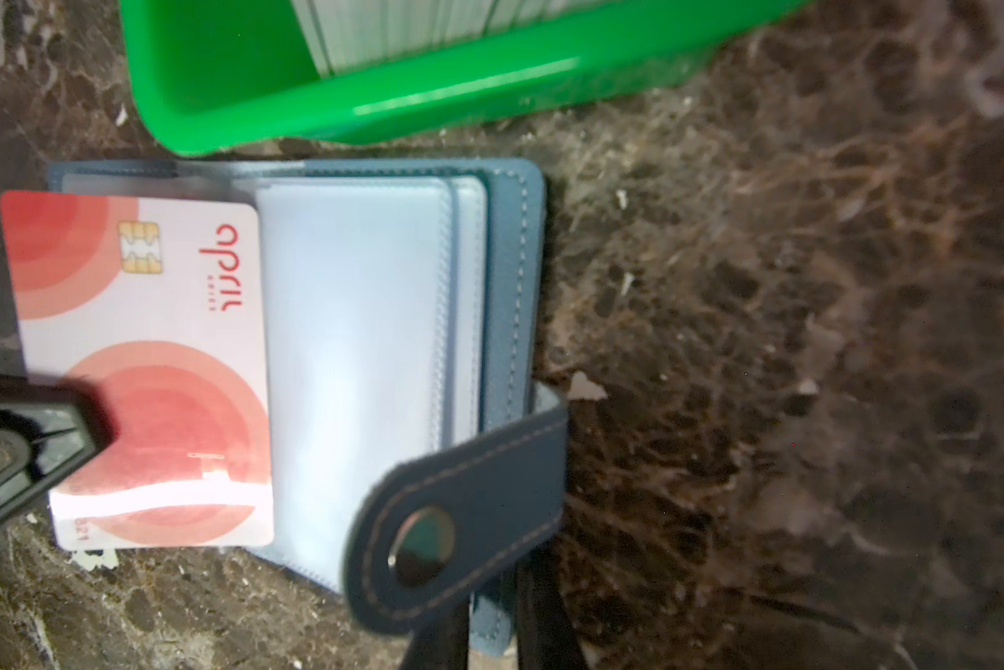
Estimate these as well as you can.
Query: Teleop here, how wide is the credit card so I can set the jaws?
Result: That'd be about 5.4 cm.
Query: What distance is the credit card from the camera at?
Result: That's 10.1 cm.
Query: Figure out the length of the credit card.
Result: Estimated 8.4 cm.
